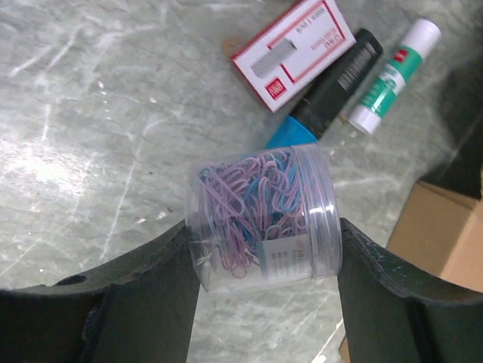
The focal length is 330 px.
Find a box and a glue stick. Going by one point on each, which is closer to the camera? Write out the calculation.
Box: at (306, 38), depth ≈ 18.8 cm
Glue stick: at (418, 43), depth ≈ 21.3 cm
Compare the depths: 18.8 < 21.3
Closer to the camera: box
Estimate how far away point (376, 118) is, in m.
0.22
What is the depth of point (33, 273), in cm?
19.5
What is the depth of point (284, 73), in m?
0.19
